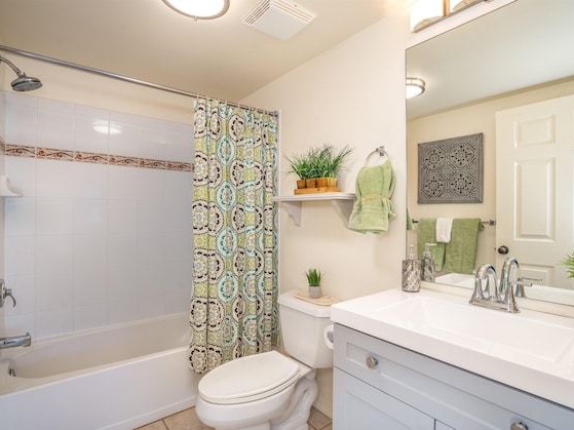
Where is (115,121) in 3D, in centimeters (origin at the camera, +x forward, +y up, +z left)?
(245, 73, 133)

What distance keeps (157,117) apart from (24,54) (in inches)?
43.3

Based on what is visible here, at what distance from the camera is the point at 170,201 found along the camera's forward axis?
2.73m

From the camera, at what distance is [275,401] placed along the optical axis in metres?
1.46

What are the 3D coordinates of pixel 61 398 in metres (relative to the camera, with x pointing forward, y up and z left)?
(1.64, -0.95, 1.17)

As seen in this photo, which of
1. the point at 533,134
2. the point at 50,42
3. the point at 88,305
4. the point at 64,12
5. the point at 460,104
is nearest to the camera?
the point at 533,134

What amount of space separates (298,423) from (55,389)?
4.25 feet

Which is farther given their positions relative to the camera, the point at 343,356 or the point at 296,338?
the point at 296,338

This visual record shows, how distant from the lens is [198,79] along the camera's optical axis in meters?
2.39

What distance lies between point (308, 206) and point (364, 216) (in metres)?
0.62

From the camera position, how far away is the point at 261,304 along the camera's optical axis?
217 centimetres

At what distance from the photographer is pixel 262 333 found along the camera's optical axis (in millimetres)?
2175

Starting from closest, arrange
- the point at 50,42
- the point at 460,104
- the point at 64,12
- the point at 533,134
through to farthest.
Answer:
the point at 533,134 < the point at 460,104 < the point at 64,12 < the point at 50,42

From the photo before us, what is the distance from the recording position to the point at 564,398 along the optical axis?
636 mm

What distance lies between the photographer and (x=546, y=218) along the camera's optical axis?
1.09 meters

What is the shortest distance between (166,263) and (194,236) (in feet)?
3.21

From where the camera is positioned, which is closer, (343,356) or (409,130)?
(343,356)

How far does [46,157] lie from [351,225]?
2145 millimetres

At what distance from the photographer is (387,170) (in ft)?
4.93

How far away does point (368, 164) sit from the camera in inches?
66.0

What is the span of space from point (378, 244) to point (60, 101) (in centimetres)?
240

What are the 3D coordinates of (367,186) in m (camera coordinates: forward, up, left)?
(1.55, 0.15, -0.41)
